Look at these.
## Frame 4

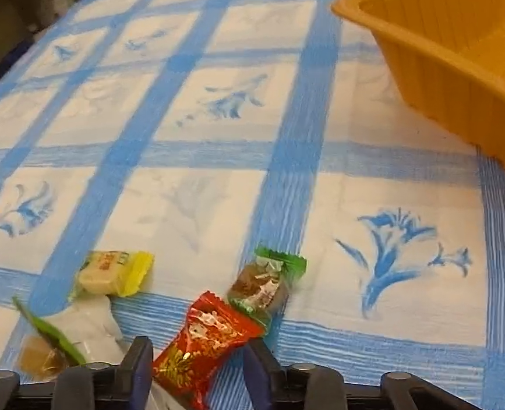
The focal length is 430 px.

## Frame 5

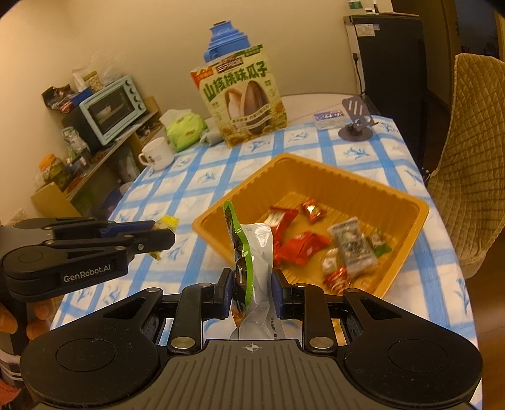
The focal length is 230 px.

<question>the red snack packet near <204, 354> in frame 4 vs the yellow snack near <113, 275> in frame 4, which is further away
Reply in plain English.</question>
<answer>As for the red snack packet near <204, 354> in frame 4 and the yellow snack near <113, 275> in frame 4, the farther away is the yellow snack.</answer>
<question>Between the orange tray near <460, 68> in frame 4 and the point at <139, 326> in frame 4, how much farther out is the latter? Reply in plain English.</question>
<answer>The camera's distance to the point at <139, 326> in frame 4 is greater than its distance to the orange tray near <460, 68> in frame 4 by 1.1 in.</answer>
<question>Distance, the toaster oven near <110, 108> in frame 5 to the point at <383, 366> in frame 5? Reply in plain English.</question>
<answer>The segment joining the toaster oven near <110, 108> in frame 5 and the point at <383, 366> in frame 5 has a length of 59.7 in.</answer>
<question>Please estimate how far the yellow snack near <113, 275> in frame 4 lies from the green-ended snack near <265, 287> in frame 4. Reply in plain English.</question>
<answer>The direct distance between the yellow snack near <113, 275> in frame 4 and the green-ended snack near <265, 287> in frame 4 works out to 3.0 in.</answer>
